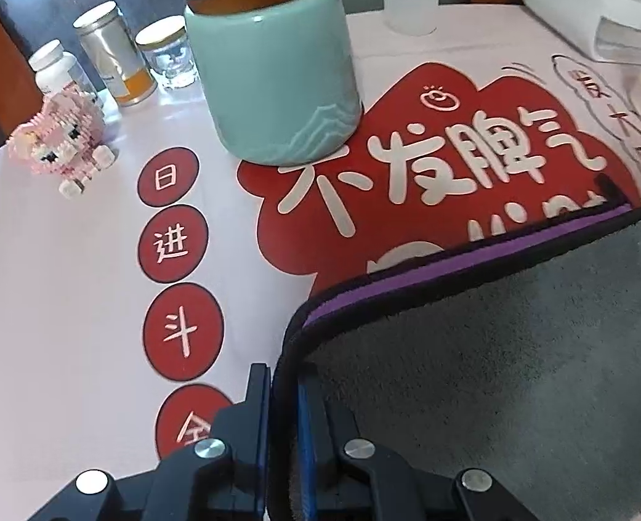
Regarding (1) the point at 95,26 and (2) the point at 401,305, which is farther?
(1) the point at 95,26

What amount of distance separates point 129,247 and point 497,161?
0.286 meters

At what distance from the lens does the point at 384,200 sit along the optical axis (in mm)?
253

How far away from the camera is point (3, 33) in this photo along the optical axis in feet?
0.866

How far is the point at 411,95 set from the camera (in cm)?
30.6

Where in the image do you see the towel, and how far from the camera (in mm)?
(524, 348), 156 mm

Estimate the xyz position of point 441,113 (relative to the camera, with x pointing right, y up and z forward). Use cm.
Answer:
(10.4, 12.3, 29.2)

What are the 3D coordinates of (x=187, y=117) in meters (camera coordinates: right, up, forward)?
(-0.121, 0.135, 0.321)

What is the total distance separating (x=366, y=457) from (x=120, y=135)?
36.6cm

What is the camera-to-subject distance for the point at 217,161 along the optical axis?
28.7 centimetres

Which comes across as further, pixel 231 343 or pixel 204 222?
pixel 204 222

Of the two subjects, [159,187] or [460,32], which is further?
[460,32]

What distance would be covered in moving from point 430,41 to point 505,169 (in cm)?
19.3

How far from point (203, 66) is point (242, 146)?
0.067 m

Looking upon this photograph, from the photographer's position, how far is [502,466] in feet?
0.491

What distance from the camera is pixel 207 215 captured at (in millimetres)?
261

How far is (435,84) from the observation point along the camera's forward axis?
0.313 metres

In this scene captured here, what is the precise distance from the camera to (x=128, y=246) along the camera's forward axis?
0.256 metres
